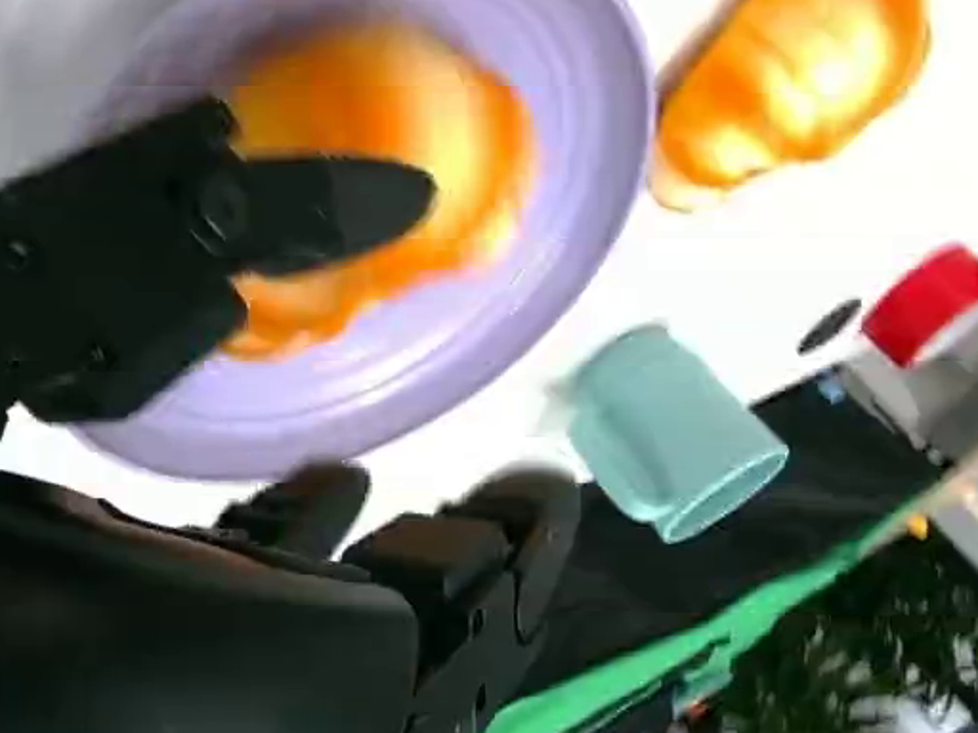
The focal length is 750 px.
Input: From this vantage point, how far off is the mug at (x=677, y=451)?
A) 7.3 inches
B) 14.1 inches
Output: B
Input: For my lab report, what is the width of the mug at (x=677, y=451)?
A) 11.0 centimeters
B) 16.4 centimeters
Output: A
